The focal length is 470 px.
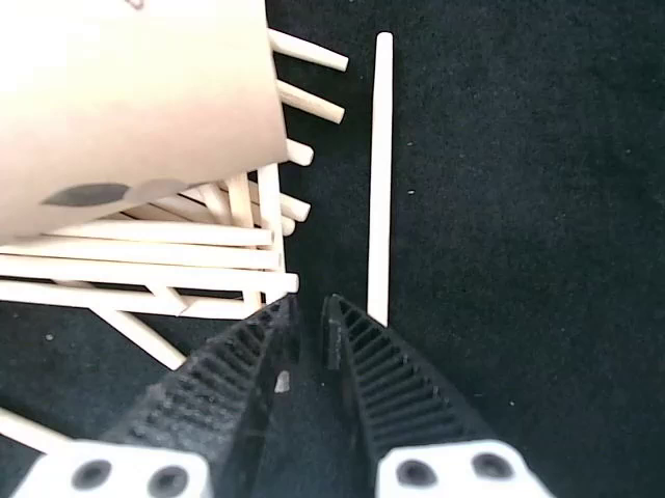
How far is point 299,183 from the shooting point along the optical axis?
141 millimetres

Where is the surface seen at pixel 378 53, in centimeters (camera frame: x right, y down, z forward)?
(1.5, -5.5, 13.9)

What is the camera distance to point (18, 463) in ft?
0.470

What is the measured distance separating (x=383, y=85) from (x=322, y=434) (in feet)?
0.341

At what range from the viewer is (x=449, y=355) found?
13.8cm

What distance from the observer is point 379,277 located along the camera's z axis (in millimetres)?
138

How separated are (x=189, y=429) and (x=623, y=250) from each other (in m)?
0.124

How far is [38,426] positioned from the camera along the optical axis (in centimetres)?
14.2

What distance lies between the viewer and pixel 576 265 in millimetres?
136

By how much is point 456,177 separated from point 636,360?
2.88 inches

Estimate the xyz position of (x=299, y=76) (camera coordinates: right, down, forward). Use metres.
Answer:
(-0.008, -0.050, 0.143)

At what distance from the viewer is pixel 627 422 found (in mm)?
135

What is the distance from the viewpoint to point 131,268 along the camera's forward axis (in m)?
0.123

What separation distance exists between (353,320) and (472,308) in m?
0.039
